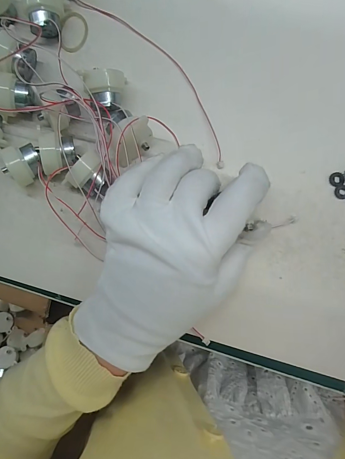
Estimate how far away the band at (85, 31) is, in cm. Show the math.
Opposite edges: (73, 11), (73, 53)
Physical size ~ 3.6 cm
Size in the image = 53 - 11 = 42 px
Focal length ~ 280 px
Depth = focal length * physical size / size in the image = 280 * 3.6 / 42 = 24.0 cm
